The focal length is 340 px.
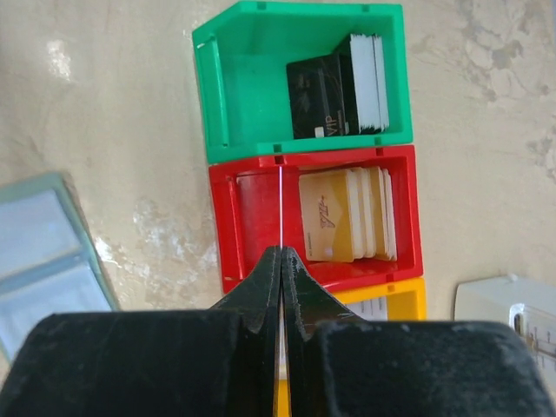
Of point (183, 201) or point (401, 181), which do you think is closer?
point (401, 181)

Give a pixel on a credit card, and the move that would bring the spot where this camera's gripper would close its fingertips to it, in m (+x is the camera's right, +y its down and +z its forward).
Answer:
[281,205], offset (-0.003, -0.026, 0.203)

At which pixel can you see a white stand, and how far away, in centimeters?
(512, 313), 34.7 centimeters

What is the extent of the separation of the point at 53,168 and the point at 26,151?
0.03 m

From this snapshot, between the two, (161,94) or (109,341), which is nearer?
(109,341)

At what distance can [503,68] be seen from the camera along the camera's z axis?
40.9 centimetres

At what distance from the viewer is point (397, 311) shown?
35.5 cm

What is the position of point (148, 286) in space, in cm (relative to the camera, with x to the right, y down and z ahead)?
(-13.4, 7.1, 33.2)

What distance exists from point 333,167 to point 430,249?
16.7 cm

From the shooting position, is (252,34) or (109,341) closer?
(109,341)

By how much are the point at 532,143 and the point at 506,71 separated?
0.10m

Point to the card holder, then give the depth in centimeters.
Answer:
(43,261), 30.1 centimeters

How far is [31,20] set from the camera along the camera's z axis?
0.981 feet

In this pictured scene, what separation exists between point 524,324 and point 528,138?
0.23 metres

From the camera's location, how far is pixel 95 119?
1.031 feet

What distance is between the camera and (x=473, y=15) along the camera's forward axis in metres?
0.40

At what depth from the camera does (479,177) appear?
41.1cm

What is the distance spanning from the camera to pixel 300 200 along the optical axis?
14.13 inches

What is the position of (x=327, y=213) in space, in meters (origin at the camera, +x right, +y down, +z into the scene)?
(0.042, -0.001, 0.343)

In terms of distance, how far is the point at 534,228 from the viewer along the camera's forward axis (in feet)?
1.42
